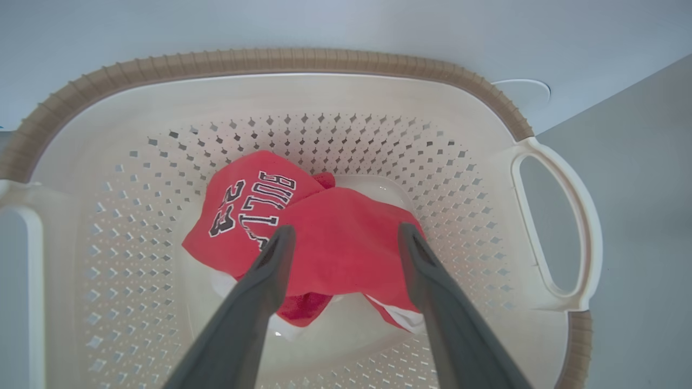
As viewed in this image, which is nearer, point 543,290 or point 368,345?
point 543,290

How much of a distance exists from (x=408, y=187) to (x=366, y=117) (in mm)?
99

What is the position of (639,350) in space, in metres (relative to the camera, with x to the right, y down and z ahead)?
(0.443, 0.215, 0.373)

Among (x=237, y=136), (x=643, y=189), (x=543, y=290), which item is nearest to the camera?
(x=543, y=290)

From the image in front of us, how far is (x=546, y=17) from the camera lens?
138 mm

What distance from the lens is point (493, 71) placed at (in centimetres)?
18.0

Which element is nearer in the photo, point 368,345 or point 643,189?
point 368,345

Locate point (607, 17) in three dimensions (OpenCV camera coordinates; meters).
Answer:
(0.141, -0.104, 0.133)

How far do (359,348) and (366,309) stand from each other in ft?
0.116

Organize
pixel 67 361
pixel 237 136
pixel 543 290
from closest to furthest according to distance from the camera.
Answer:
pixel 67 361 < pixel 543 290 < pixel 237 136

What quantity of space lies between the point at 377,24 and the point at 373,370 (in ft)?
0.816

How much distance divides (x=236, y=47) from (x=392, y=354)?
0.862ft

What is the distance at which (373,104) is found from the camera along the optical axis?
0.677ft

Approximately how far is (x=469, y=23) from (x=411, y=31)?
0.032 meters

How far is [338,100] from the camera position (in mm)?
202

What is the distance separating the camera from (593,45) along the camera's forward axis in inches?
5.97

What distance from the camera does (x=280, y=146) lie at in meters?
0.248

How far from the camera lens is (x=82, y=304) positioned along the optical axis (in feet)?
0.479

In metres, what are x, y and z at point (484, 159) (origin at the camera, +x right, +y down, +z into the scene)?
(0.108, -0.039, 0.205)

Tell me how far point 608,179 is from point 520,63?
0.405 m

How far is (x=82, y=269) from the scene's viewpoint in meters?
0.149

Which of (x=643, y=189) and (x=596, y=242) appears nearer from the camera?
(x=596, y=242)

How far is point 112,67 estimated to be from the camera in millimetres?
133
